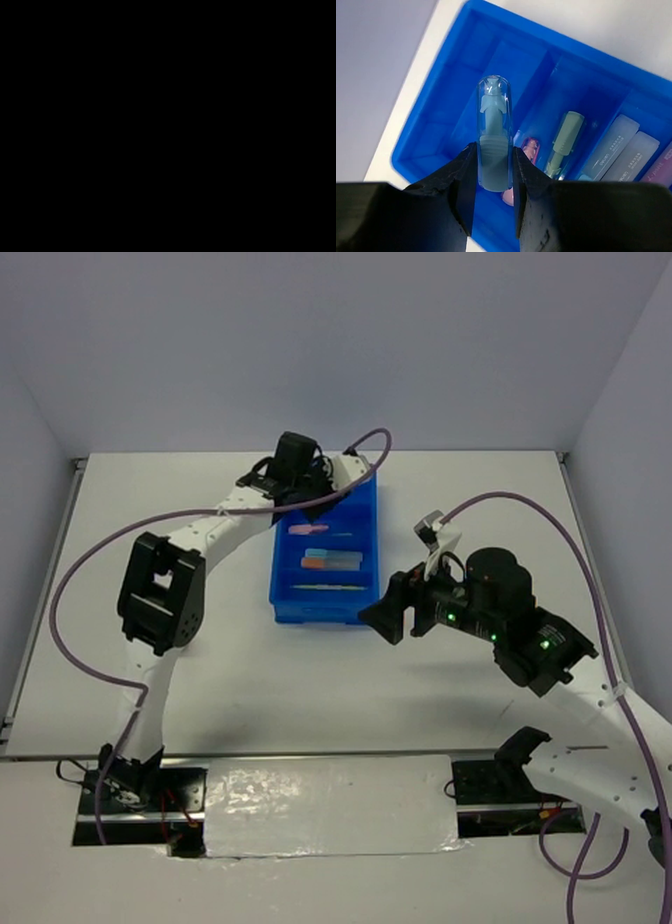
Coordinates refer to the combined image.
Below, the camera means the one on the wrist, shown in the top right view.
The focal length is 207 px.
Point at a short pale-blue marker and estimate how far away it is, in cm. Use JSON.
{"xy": [494, 118], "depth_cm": 13.5}
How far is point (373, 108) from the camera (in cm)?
31.7
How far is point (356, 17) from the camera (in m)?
0.241
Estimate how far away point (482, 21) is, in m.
0.218
